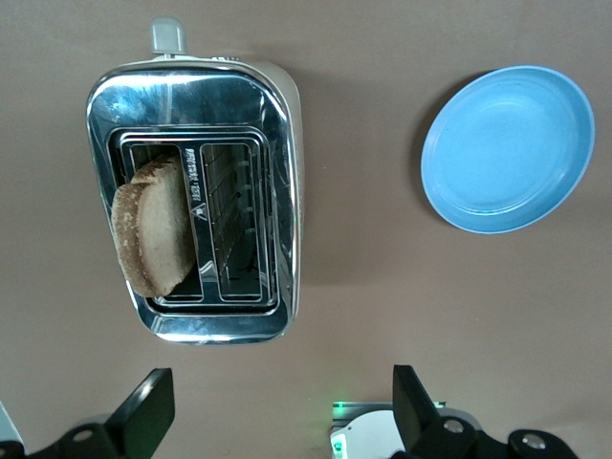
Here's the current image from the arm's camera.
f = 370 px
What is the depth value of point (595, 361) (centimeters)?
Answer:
Roughly 60.3 cm.
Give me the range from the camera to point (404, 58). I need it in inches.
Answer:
Roughly 16.1 in from the viewpoint.
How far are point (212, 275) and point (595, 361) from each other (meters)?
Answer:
About 0.645 m apart.
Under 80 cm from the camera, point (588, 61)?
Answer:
yes
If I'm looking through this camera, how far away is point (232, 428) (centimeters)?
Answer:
Point (232, 428) sits about 67.9 cm away.
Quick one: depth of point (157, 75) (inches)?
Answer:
Its depth is about 9.8 in.
